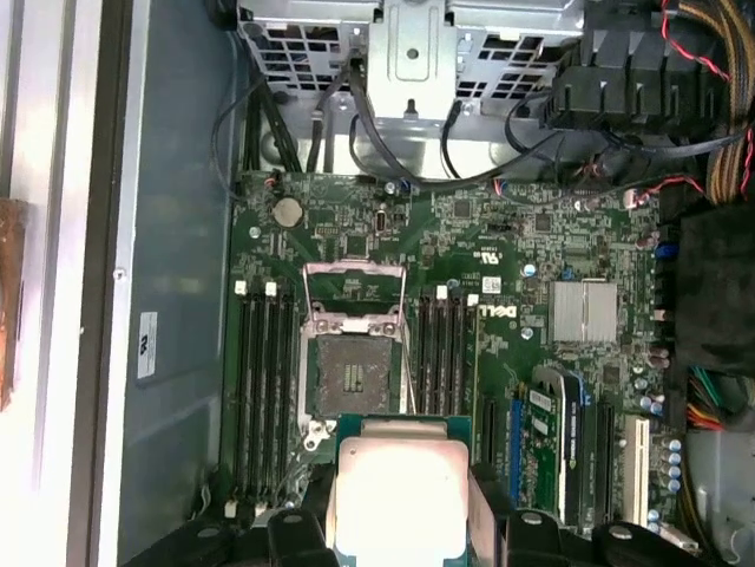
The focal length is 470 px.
Input: Please work out how wide the finned heat sink seen at 584,310 is.
Output: 4.5 centimeters
Input: Tell me how far into the scene the socket seen at 355,367 sits, measured from the camera.
Output: 32.5 centimeters
Input: Estimate the distance that separates the cpu seen at 400,497 and the socket seen at 355,367.
Output: 17.9 centimeters
Input: The finned heat sink seen at 584,310 is how far from the camera?
Output: 32.1 centimeters
